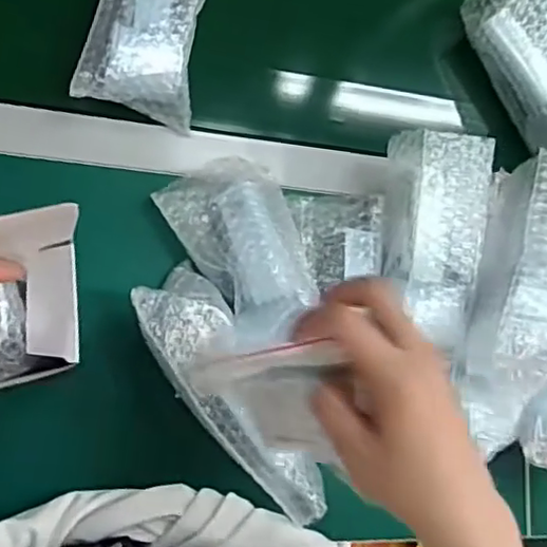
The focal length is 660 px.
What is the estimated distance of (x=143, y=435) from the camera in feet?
1.693

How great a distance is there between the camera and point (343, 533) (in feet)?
1.758

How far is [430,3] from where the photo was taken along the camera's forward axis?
3.103 ft

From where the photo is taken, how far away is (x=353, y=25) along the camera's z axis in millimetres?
1038

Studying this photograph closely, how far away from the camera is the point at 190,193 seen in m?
0.527

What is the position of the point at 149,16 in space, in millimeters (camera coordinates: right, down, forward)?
(-99, -204, 513)

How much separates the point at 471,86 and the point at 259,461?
457 mm

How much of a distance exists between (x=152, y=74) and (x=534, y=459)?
0.429 meters

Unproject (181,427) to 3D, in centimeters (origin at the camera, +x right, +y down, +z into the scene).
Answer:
(-7.2, 11.9, 51.6)

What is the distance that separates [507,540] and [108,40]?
1.381ft

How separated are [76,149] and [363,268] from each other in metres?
0.260

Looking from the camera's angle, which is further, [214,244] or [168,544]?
[214,244]

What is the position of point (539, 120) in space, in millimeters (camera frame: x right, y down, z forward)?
(253, -146, 642)

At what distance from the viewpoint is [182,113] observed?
53.8cm

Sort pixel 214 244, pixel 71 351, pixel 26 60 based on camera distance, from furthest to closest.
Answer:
1. pixel 26 60
2. pixel 214 244
3. pixel 71 351

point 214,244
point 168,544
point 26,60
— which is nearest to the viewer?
point 168,544

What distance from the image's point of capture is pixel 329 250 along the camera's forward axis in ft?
1.837

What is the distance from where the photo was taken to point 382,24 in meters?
1.007

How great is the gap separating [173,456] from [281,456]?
9.0 centimetres

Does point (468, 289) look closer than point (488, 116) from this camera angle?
Yes

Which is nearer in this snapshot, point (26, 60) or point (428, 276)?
point (428, 276)

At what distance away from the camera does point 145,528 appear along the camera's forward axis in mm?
467

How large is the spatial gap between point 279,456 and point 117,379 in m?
0.138
